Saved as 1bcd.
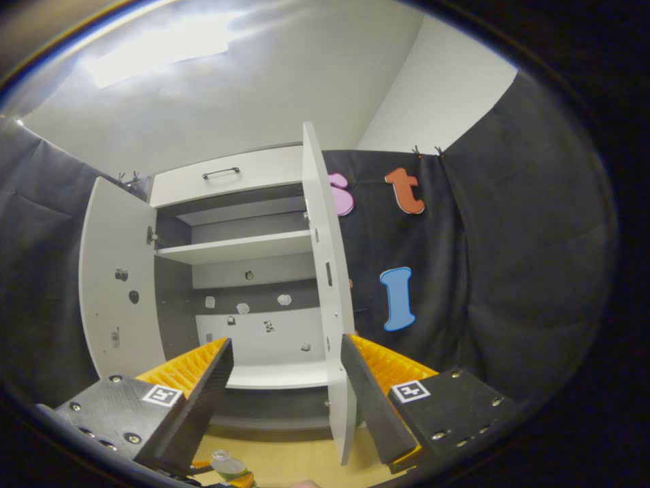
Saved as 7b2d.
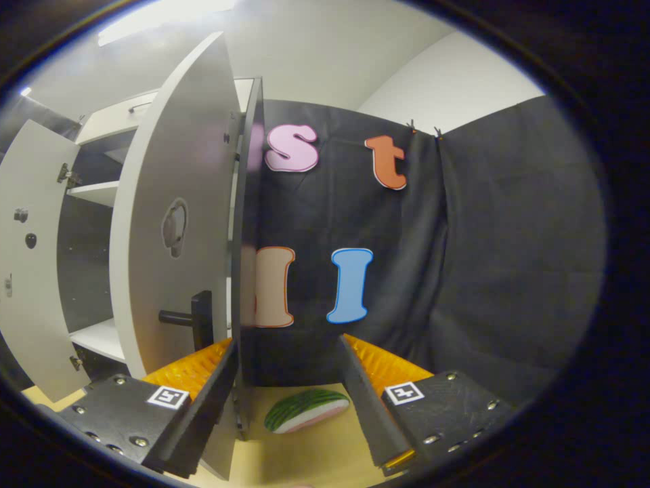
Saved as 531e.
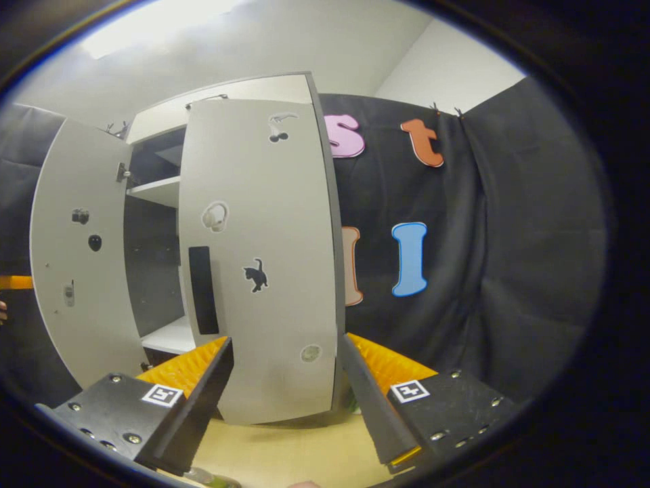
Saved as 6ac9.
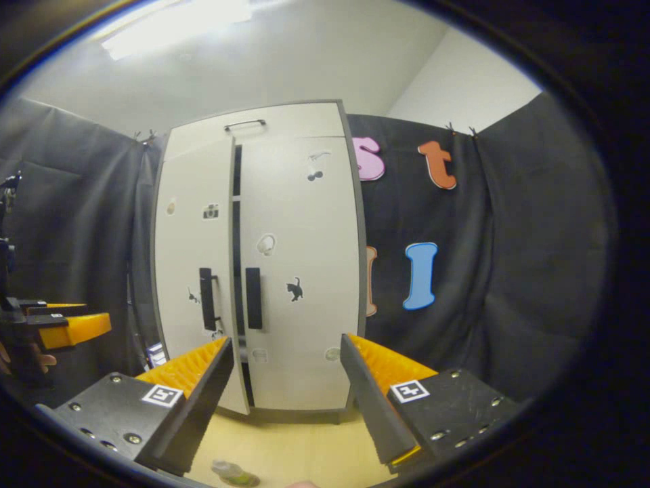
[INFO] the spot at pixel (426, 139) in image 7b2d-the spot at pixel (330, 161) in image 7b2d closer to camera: The spot at pixel (330, 161) in image 7b2d
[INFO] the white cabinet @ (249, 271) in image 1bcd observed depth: 78 cm
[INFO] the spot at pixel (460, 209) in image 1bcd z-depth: 101 cm
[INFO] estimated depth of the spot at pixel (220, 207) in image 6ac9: 33 cm
